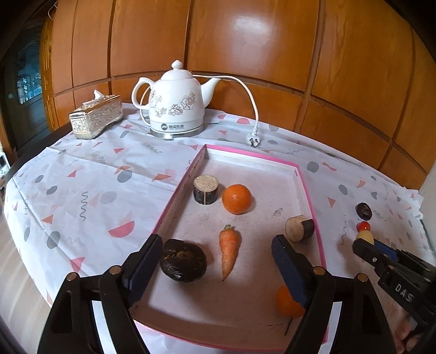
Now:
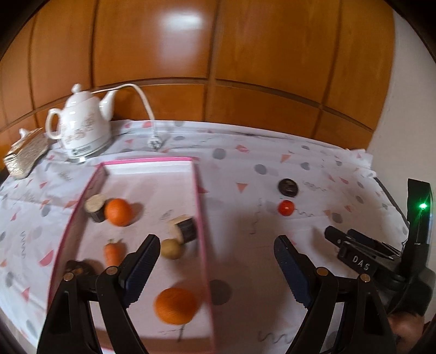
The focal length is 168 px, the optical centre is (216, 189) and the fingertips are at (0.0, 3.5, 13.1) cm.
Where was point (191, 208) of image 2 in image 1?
[299, 211]
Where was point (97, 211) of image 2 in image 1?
[209, 192]
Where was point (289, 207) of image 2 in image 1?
[366, 228]
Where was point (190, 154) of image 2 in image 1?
[289, 160]
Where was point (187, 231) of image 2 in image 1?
[308, 230]
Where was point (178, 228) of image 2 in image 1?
[302, 226]
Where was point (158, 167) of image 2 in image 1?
[261, 164]
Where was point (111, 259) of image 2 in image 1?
[229, 246]
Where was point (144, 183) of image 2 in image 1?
[249, 177]
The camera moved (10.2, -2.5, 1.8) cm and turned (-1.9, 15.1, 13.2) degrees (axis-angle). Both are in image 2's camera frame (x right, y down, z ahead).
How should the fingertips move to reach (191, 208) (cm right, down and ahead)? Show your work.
In image 1: (299, 211)
Lens distortion: too large to triangulate
Estimated depth ~ 24.9 cm
Right of the camera = (x - centre x) * depth / focal length = (191 - 216) * 24.9 / 168 = -3.7 cm
Down from the camera = (y - centre y) * depth / focal length = (208 - 189) * 24.9 / 168 = 2.8 cm
From the fingertips = (right, down, depth) - fingertips = (-3.7, 2.8, 24.9) - (0.0, 3.5, 13.1) = (-3.7, -0.7, 11.8) cm
Would closing now pinch that exact spot? no
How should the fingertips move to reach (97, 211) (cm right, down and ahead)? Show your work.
In image 1: (209, 192)
Lens distortion: too large to triangulate
Estimated depth ~ 18.9 cm
Right of the camera ~ -16.6 cm
Down from the camera ~ 3.0 cm
From the fingertips = (right, down, depth) - fingertips = (-16.6, 3.0, 18.9) - (0.0, 3.5, 13.1) = (-16.6, -0.5, 5.8) cm
Would closing now pinch that exact spot? no
